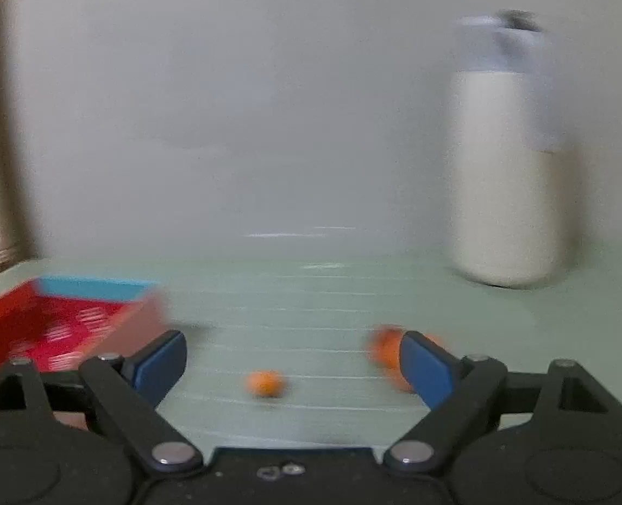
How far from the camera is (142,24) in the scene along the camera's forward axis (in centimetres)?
48.7

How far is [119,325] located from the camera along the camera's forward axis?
10.67 inches

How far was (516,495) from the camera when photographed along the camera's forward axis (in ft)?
0.145

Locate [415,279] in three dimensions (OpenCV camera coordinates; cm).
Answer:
(11.3, 3.0, 42.3)

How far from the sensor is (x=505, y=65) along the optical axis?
12.15 inches

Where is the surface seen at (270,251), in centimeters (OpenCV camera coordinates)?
(-5.5, -0.1, 54.6)

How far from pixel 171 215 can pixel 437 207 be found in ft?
1.243

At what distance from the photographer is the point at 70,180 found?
60.0cm

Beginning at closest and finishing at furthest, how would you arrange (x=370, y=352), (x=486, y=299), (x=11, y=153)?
(x=370, y=352) → (x=486, y=299) → (x=11, y=153)

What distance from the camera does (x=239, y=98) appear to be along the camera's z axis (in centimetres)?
49.9

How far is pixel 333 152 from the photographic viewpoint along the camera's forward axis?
49.9cm

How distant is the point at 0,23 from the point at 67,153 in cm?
35.4

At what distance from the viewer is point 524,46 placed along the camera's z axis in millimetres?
270

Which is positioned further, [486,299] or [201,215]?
[201,215]

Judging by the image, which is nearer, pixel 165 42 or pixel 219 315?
pixel 219 315

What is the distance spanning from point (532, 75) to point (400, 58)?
0.682 ft

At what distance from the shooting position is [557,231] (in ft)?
1.176

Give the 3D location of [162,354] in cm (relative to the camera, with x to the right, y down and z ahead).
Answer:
(-4.3, 3.0, 11.0)

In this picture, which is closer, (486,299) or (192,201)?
(486,299)

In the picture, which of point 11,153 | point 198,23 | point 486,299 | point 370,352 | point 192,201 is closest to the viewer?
point 370,352

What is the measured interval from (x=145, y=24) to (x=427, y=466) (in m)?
0.622

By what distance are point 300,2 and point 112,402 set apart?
1.670 ft

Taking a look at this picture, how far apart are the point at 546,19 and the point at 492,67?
0.606 feet
